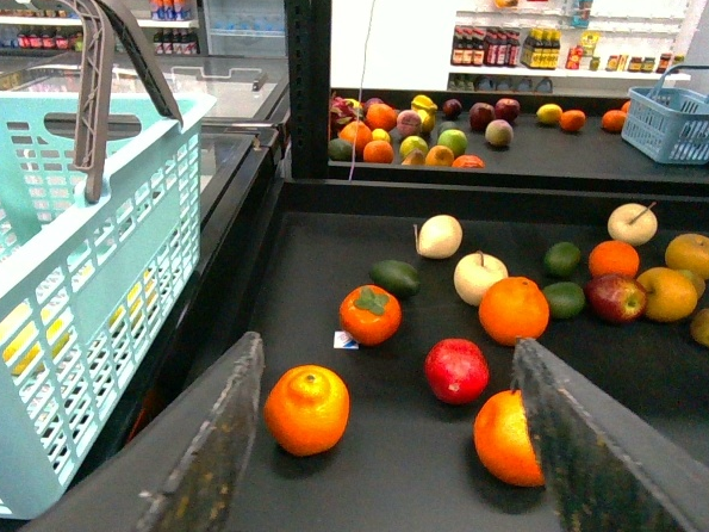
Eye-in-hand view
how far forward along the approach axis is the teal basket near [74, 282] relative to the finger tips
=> 16.7 cm.
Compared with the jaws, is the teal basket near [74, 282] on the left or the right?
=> Left.
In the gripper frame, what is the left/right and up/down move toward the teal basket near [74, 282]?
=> 17.6 cm left / 9.4 cm down.
